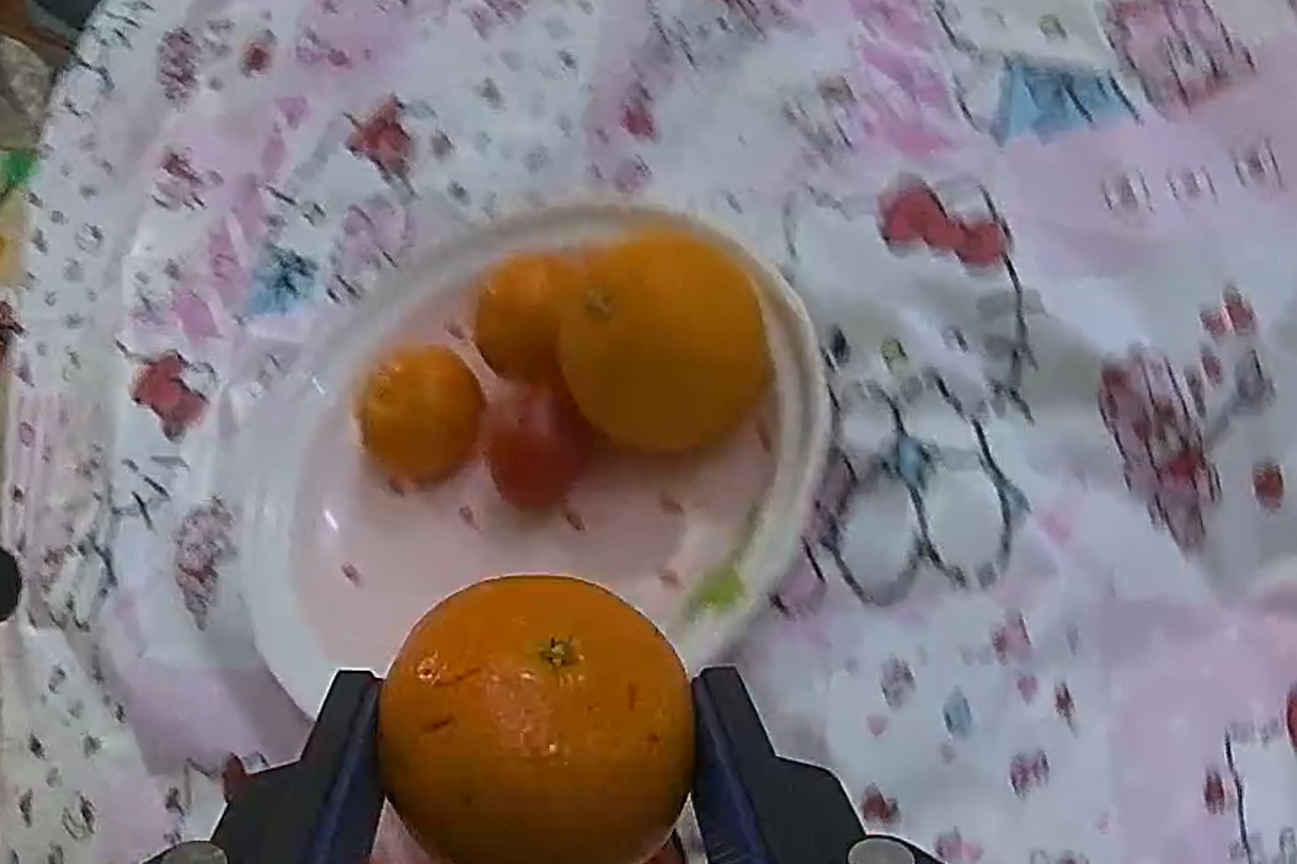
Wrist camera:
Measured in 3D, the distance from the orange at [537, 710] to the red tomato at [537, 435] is 6.8 inches.
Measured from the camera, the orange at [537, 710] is 4.1 inches away.
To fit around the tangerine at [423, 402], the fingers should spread 1.7 inches.
